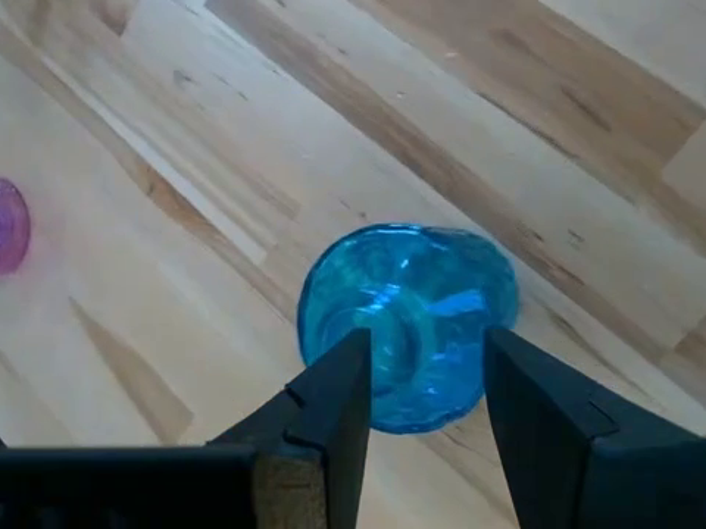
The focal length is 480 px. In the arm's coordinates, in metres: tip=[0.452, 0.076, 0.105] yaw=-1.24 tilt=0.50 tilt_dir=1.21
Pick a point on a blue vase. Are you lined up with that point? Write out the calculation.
Blue vase: at (411, 281)
Going straight down, the gripper lands at: (454, 328)
Error right in the image ≈ -0.012 m
Error up in the image ≈ 0.012 m
Image right, in the arm's axes = (cos(yaw), sin(yaw)) = (cos(-1.24), sin(-1.24)) = (0.325, -0.946)
Image up, in the arm's axes = (-sin(yaw), cos(yaw)) = (0.946, 0.325)
Move = error right × image right + error up × image up = -0.012 × (0.325, -0.946) + 0.012 × (0.946, 0.325) = (0.007, 0.015) m
Goal = tip + move = (0.452, 0.076) + (0.007, 0.015) = (0.459, 0.091) m
Distance to move = √(0.007² + 0.015²) = 0.017 m
Lined up (within 0.02 m)? 0.017 < 0.02, so yes
